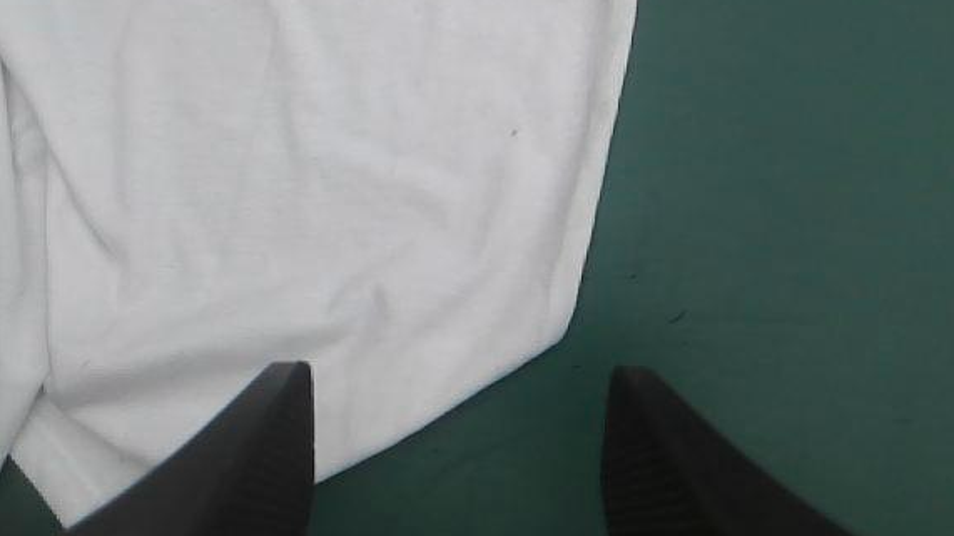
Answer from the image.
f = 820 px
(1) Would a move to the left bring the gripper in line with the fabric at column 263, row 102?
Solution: Yep
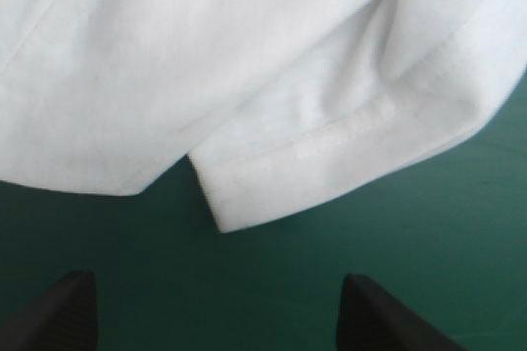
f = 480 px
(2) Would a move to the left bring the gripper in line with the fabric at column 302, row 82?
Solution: Nope
